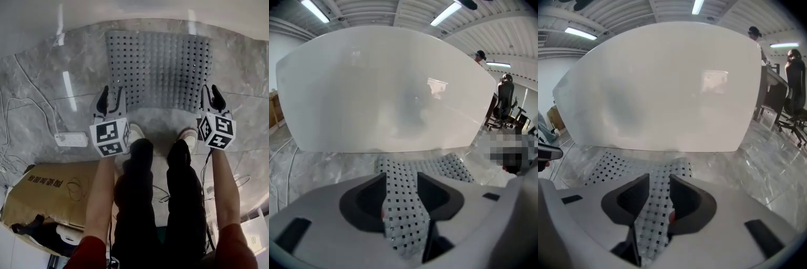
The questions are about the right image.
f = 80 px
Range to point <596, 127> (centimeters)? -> The depth is 35.0 centimeters.
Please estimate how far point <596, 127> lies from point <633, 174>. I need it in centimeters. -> About 36.3 centimeters apart.
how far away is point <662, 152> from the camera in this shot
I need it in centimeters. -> I'd say 42.0 centimeters.
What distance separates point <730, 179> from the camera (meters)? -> I'd estimate 0.285 meters.
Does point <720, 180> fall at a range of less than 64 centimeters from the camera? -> yes
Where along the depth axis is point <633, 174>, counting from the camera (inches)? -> Point <633, 174> sits about 11.8 inches away.
